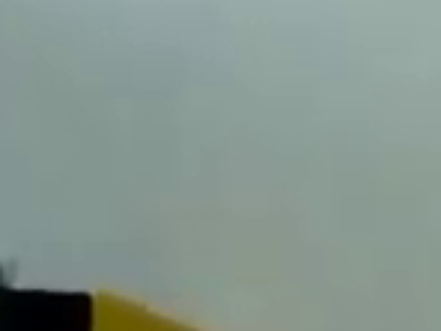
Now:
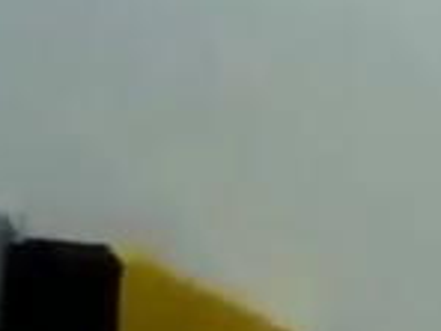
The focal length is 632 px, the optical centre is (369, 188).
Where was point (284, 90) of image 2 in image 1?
[259, 137]
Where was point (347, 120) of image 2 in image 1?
[312, 158]
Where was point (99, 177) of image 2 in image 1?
[103, 228]
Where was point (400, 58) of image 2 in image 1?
[357, 97]
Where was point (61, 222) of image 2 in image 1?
[70, 271]
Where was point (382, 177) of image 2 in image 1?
[344, 206]
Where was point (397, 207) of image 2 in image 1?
[358, 232]
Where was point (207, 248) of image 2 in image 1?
[195, 285]
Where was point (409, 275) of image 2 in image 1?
[371, 294]
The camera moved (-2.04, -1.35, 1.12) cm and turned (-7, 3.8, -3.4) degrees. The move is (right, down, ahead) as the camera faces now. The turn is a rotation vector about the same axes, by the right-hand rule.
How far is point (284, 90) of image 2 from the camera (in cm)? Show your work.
Same point in image 1: (259, 137)
Lens distortion: small
Without the rotation = (259, 137) rotated by (7, -3.8, 3.4) degrees = (218, 49)
Disparity in x = 218 - 284 = -66 px
Pixels from centre = 218 - 369 = -151 px
Depth = (focal length × move right - pixels from centre × move ahead) / disparity = (632 × (-2.04) - (-151) × 1.12) / (-66) = (-1289.28 - (-169.12)) / (-66) = -1120.16 / (-66) = 17.0 cm
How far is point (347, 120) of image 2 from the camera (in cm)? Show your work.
Same point in image 1: (312, 158)
Lens distortion: small
Without the rotation = (312, 158) rotated by (7, -3.8, 3.4) degrees = (273, 75)
Disparity in x = 273 - 347 = -74 px
Pixels from centre = 273 - 369 = -96 px
Depth = (focal length × move right - pixels from centre × move ahead) / disparity = (632 × (-2.04) - (-96) × 1.12) / (-74) = (-1289.28 - (-107.52)) / (-74) = -1181.76 / (-74) = 16.0 cm
